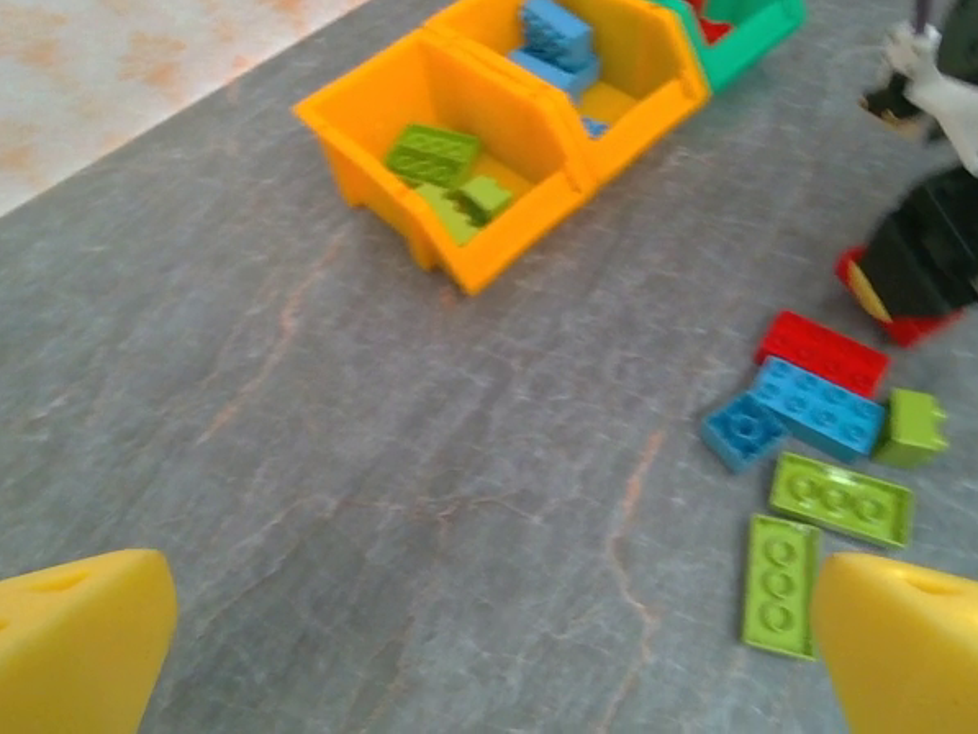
Scanning the photo from its right edge to its left, does the centre come before or after the small green brick at [913, 426]? Answer: After
If the robot turns its camera a little to the right, does the loose red brick at [823, 353] move toward the middle of the view? Answer: Yes
Which is safer from a crop that removes the bottom part of the photo, the flat green brick at [839, 500] or the loose red brick at [823, 353]? Answer: The loose red brick
Swinging the camera right or left: which one points it more at the long blue brick at [815, 408]? Answer: Right
